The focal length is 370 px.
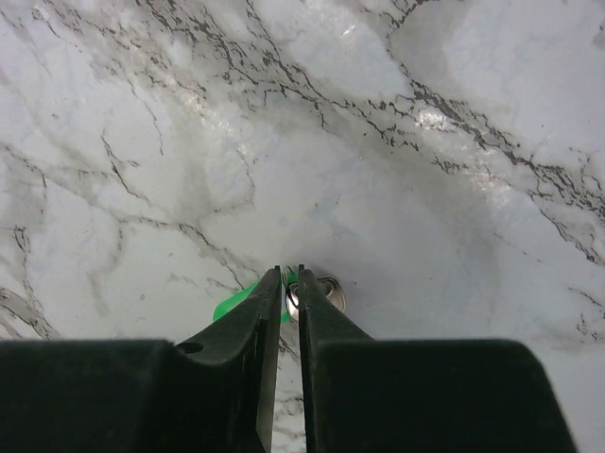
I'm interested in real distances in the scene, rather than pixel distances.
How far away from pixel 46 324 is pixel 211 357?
0.588 feet

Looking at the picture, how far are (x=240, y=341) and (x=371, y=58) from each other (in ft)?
0.338

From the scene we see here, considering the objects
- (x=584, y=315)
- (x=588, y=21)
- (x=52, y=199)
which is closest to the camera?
(x=588, y=21)

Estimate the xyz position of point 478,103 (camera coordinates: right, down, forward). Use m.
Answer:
(0.059, -0.043, 0.126)

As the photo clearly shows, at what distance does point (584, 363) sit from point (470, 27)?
0.137 meters

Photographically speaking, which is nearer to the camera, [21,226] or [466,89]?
[466,89]

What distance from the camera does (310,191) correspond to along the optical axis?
147 millimetres

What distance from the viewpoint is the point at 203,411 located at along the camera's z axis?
51 millimetres

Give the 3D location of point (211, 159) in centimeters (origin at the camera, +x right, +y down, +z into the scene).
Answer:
(-3.8, -2.8, 15.0)

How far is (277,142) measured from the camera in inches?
5.62

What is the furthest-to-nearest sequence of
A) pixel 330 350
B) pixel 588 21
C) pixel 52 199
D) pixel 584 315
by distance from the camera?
pixel 52 199, pixel 584 315, pixel 588 21, pixel 330 350

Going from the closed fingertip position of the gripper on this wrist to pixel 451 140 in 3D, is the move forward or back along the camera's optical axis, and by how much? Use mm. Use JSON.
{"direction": "back", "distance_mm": 18}

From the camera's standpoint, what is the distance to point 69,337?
196 mm

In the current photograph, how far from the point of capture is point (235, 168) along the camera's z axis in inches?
5.87

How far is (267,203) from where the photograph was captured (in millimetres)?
151

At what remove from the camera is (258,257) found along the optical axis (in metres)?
0.160

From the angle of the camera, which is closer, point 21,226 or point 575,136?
point 575,136

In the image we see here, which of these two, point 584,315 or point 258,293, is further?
point 584,315

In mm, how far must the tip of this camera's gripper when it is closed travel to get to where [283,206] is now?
29

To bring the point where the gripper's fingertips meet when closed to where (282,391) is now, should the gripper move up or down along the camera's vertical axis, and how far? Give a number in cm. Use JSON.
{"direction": "down", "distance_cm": 6.0}

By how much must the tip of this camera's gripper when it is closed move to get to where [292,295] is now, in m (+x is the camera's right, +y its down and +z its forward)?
(0.001, 0.010, 0.012)

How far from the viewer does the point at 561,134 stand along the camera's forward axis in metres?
0.124

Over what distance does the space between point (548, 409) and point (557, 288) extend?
13.5 cm

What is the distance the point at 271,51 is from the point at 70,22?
3.21 inches

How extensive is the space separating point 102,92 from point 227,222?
0.238 feet

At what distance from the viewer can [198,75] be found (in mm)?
140

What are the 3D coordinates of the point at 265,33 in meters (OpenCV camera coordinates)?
(-0.014, -0.070, 0.131)
